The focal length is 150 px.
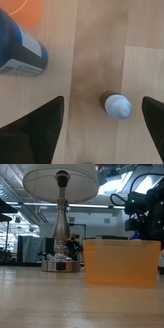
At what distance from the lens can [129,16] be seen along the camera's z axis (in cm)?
13.8

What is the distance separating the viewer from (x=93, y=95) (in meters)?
0.139

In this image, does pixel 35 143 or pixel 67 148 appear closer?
pixel 35 143

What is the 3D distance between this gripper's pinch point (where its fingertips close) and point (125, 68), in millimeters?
51

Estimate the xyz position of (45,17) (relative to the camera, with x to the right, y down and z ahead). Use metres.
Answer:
(-0.033, -0.060, 0.138)

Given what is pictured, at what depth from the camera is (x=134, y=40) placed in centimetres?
13.8

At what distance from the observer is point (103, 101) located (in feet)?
0.455

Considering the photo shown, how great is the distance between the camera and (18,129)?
62 millimetres

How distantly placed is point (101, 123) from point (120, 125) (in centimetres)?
1.8

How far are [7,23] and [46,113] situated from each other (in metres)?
0.050

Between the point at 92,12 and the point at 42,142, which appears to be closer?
the point at 42,142

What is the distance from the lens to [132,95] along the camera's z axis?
139 millimetres

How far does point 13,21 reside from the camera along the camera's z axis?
2.92 inches

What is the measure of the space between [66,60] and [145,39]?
0.078 metres

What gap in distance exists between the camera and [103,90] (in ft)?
0.455

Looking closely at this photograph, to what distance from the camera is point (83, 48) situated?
139 millimetres

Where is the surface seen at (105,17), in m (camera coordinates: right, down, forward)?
(0.022, -0.061, 0.138)

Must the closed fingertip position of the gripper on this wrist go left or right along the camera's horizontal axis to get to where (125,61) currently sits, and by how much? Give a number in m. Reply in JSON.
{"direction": "right", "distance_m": 0.027}

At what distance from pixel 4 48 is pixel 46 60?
0.065 metres

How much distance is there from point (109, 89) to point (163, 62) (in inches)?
2.30

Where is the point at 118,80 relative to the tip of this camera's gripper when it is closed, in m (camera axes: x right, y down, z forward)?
(0.020, -0.020, 0.030)

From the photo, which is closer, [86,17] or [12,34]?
[12,34]

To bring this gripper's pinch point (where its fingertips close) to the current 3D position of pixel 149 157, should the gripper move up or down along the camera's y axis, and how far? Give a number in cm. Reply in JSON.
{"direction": "down", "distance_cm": 5.4}

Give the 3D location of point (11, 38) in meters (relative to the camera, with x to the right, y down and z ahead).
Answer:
(-0.032, -0.020, 0.069)

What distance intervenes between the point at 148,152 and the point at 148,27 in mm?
120
